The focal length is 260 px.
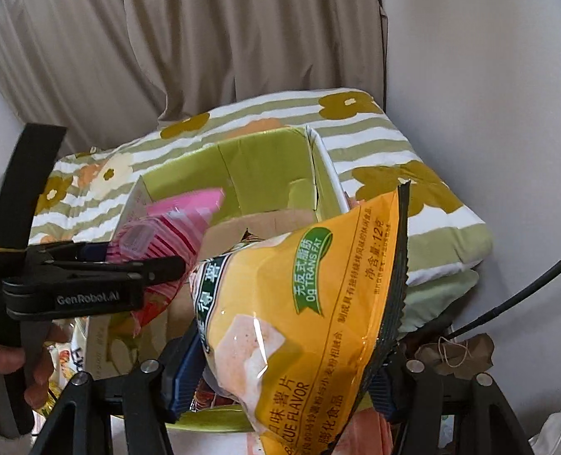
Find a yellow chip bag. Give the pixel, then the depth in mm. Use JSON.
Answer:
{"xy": [313, 299], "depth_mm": 74}

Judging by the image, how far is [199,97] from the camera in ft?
3.907

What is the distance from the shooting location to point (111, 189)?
92.9 centimetres

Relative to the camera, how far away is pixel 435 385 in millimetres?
57

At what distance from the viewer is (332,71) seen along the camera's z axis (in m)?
1.162

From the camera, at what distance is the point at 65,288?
8.2 cm

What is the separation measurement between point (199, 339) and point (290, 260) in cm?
4.9

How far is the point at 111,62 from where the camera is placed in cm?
93.1

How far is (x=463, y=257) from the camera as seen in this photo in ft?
1.319

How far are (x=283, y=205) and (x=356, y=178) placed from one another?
331 mm

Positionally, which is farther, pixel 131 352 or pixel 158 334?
pixel 158 334

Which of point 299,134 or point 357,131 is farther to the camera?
point 357,131

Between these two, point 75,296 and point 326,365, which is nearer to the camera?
point 326,365

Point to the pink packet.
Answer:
(180, 224)

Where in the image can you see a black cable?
(529, 291)

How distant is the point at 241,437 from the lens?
7.87 inches

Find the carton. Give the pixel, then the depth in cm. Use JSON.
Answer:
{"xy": [263, 162], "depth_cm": 34.7}

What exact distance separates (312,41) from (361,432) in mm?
1420

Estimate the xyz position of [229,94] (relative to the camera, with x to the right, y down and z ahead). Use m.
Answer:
(-0.276, -0.745, 1.260)

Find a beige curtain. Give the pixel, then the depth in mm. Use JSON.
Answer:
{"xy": [197, 50], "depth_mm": 972}

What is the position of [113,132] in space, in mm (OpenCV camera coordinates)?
(-1057, -635, 1297)
